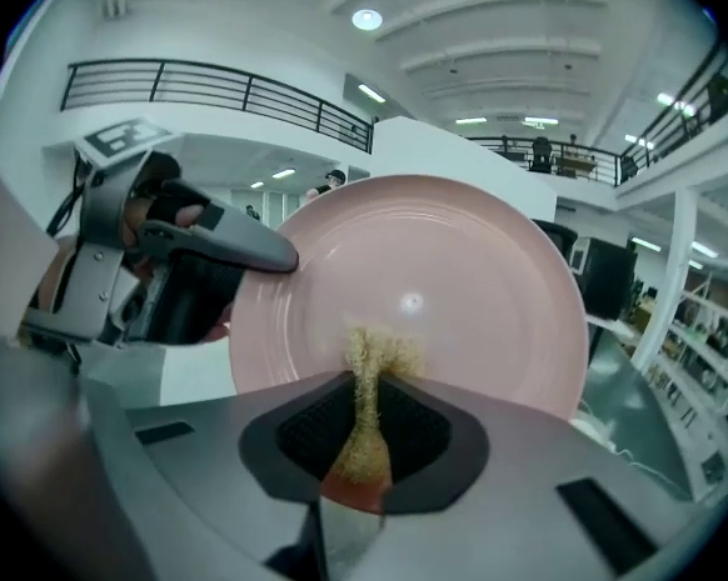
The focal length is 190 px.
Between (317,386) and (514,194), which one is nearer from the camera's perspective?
(317,386)

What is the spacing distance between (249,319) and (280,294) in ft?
0.10

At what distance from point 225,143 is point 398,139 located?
128.13 inches

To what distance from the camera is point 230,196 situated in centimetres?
476.4

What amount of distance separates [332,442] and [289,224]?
6.08 inches

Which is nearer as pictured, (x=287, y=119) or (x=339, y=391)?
(x=339, y=391)

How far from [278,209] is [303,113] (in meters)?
3.69

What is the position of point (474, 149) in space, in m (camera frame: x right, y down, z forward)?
(1.908, -2.413, 2.442)

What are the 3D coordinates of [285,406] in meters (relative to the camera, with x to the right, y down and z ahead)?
(-0.031, 0.047, 0.067)

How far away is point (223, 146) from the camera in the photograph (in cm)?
229.6

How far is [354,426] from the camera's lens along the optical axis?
102 millimetres

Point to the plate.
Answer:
(443, 290)

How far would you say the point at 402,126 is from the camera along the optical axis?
3.03 meters

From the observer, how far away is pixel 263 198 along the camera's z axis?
535.8 cm

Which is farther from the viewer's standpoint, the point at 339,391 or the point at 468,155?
the point at 468,155

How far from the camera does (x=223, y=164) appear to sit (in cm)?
306.1

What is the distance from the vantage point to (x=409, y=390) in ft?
0.28

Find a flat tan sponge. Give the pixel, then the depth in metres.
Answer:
(370,371), 0.108 metres

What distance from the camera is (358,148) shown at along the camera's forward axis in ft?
11.53
